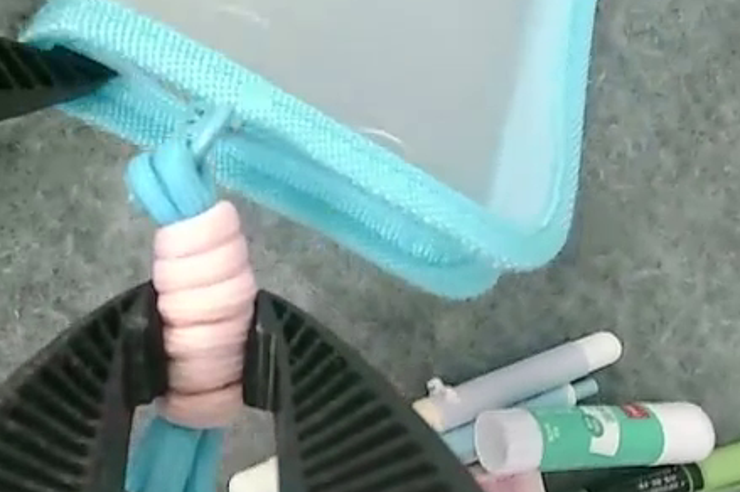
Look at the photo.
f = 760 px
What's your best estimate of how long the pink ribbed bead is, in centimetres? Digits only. 3.6
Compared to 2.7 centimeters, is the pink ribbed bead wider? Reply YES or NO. NO
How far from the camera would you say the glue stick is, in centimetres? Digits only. 24.9
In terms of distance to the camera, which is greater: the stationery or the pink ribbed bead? stationery
